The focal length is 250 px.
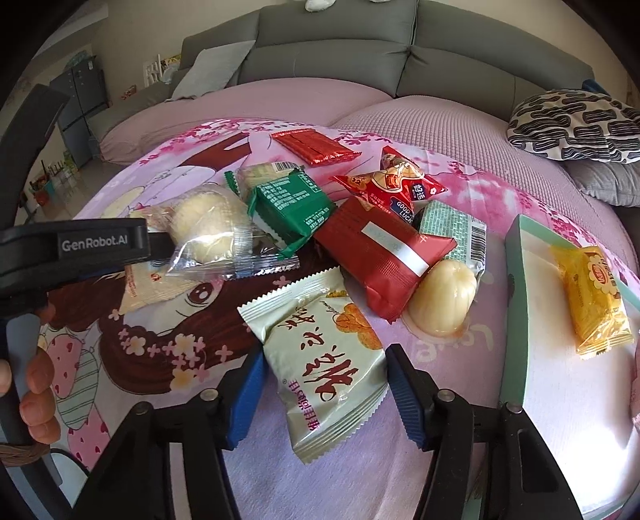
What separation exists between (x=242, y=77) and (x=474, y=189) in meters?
1.202

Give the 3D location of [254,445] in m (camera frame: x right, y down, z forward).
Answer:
(-0.035, 0.081, 0.098)

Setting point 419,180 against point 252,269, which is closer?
point 252,269

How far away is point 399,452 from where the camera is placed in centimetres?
9.5

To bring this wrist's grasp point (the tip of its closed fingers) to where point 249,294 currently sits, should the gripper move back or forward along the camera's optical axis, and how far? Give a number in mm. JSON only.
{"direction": "forward", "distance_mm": 22}

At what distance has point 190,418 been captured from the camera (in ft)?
0.200

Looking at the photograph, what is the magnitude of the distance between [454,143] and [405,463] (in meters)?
0.413

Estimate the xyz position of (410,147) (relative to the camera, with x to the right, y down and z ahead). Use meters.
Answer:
(0.115, -0.182, 0.280)

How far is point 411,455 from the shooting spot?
0.094 m

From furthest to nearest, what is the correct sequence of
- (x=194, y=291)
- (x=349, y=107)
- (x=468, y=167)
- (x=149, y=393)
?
1. (x=349, y=107)
2. (x=468, y=167)
3. (x=194, y=291)
4. (x=149, y=393)

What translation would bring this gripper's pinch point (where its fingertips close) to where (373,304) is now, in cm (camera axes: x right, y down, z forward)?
(2.6, -2.5, 0.3)

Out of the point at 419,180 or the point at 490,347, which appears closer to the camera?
the point at 490,347

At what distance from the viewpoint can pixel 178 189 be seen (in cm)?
21.3

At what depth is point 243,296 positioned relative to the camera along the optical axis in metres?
0.151

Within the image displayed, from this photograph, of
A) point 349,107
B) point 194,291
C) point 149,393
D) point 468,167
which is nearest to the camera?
point 149,393

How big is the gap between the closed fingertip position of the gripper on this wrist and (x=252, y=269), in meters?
0.064

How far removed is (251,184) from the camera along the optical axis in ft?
0.620

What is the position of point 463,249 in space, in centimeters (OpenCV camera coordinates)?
(8.9, -2.1, 13.9)

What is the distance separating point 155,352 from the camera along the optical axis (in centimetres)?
12.7

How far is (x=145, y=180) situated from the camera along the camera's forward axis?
0.776 feet

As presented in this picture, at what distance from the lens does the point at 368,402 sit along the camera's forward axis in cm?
9.7

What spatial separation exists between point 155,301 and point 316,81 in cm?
86.7

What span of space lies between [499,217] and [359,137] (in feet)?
0.674

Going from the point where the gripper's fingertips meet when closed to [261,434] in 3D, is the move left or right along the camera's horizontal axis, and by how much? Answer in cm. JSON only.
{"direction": "left", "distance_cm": 3.3}

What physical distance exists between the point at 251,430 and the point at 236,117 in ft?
1.924

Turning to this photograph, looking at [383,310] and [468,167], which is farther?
[468,167]

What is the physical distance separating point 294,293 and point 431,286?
0.235 feet
